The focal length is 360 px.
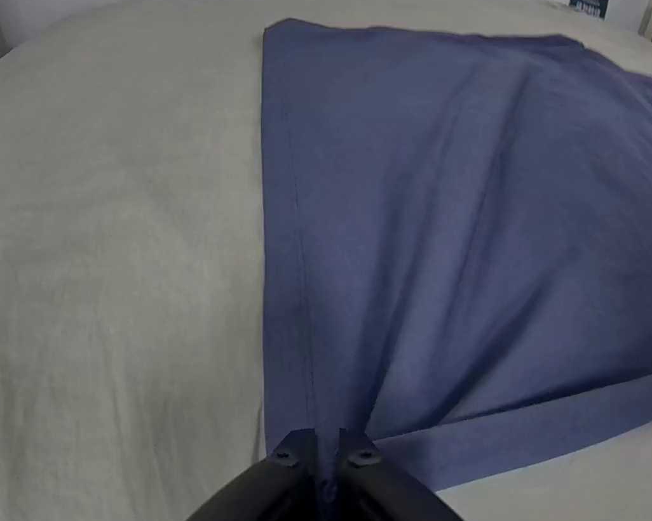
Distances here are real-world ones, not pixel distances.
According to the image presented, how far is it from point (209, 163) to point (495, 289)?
7.28 inches

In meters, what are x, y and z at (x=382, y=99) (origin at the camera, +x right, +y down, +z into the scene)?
(0.044, -0.126, 0.261)

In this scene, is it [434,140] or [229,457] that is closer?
[229,457]

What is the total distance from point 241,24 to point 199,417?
0.492 metres

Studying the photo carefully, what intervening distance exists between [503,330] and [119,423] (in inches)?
6.84

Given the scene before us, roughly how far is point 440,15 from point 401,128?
1.356 ft

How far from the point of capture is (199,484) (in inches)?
4.46

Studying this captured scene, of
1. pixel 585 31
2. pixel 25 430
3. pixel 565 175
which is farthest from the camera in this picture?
pixel 585 31

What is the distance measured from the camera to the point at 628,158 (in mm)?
237

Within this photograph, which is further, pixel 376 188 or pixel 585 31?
pixel 585 31

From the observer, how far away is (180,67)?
1.063 ft

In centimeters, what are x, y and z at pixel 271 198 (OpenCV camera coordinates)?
(-3.1, -3.5, 19.9)

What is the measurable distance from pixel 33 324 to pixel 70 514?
100 millimetres

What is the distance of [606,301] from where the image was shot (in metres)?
0.159

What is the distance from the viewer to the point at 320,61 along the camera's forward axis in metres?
0.306

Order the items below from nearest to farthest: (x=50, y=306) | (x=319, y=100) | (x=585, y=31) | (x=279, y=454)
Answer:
(x=279, y=454) → (x=50, y=306) → (x=319, y=100) → (x=585, y=31)

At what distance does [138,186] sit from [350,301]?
15.5 cm

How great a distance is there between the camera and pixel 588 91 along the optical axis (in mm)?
306

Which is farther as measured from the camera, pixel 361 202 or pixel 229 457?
pixel 361 202

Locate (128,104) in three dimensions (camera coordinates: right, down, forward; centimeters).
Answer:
(-17.9, -14.4, 27.8)

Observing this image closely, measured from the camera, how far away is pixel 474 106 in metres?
0.258

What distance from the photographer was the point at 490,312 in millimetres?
156

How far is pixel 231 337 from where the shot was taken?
0.494 feet
